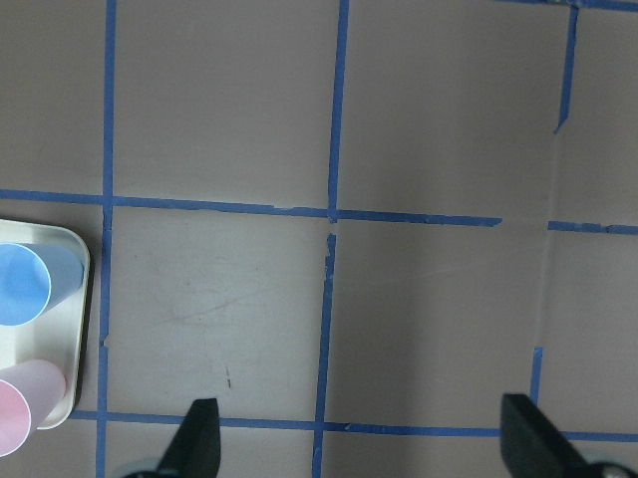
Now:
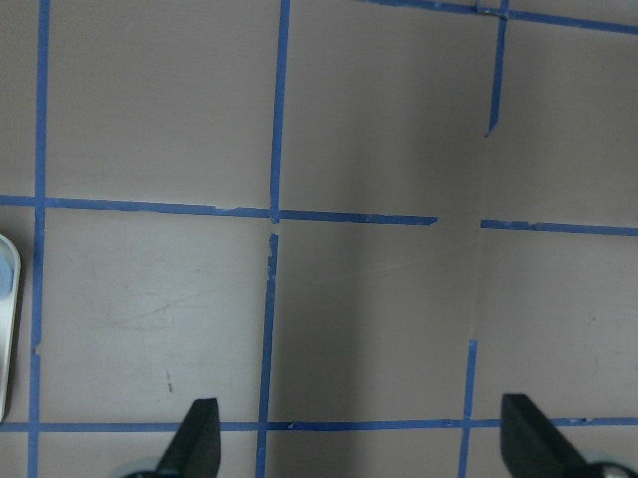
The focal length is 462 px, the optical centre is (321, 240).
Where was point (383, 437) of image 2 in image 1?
[440, 444]
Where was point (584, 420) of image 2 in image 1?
out of view
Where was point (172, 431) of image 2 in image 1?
[230, 427]
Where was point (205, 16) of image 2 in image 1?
[267, 16]
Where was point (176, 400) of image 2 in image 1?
[235, 397]
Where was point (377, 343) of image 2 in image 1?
[436, 346]
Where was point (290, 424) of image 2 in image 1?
[347, 426]
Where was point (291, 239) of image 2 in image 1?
[349, 239]
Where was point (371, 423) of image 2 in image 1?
[429, 429]
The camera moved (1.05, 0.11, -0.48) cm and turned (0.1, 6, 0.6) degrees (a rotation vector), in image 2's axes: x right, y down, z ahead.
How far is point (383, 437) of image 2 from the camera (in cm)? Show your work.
In image 1: (440, 444)
Lens distortion: small
With the camera's turn undone = (440, 444) rotated by (-0.1, -6, -0.6) degrees = (392, 440)
Parallax in x = 392 - 383 = 9 px, too small to triangulate
Depth by eye ≈ 54.6 cm
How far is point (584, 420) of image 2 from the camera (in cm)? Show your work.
In image 1: out of view, so can't triangulate
Depth by eye ≈ 59.0 cm
